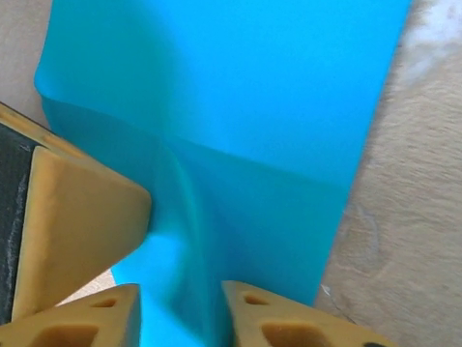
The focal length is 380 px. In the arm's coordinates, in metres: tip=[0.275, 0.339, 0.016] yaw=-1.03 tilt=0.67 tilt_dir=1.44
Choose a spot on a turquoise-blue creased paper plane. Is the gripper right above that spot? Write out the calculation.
Turquoise-blue creased paper plane: at (215, 65)
Spot straight below the gripper: (190, 293)
Gap right in the image ≈ 0.008 m
Gap up in the image ≈ 0.057 m
Image right, in the arm's axes = (cos(yaw), sin(yaw)) = (cos(-1.03), sin(-1.03)) = (0.515, -0.857)
Image up, in the arm's axes = (-sin(yaw), cos(yaw)) = (0.857, 0.515)
Move = gap right · image right + gap up · image up = 0.008 · (0.515, -0.857) + 0.057 · (0.857, 0.515) = (0.053, 0.022) m
Goal = tip + move = (0.275, 0.339) + (0.053, 0.022) = (0.328, 0.361) m
Length of the move = √(0.053² + 0.022²) = 0.057 m
Lined up (within 0.02 m)? 0.057 ≥ 0.02, so no
